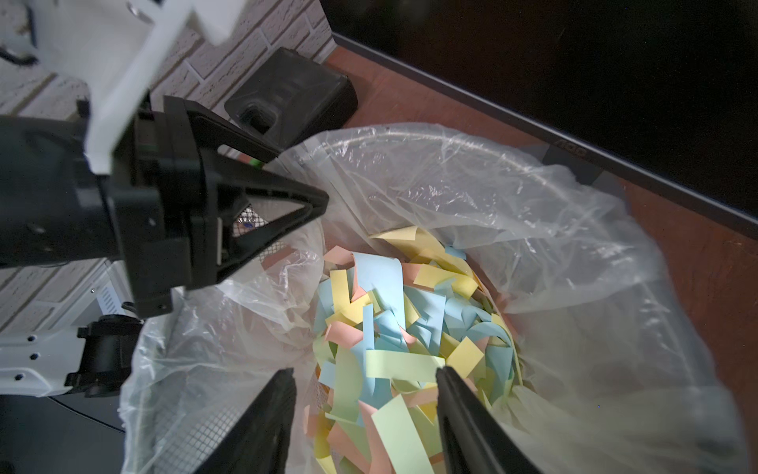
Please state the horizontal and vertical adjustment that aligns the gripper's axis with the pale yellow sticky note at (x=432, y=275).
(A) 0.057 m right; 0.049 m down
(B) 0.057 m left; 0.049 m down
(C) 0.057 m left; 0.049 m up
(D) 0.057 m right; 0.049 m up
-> A
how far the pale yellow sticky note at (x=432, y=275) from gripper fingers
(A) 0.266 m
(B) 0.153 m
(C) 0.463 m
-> B
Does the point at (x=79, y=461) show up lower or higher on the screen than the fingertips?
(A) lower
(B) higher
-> A
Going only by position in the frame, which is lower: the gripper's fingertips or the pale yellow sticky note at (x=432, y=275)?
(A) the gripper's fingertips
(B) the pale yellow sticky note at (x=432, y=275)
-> A
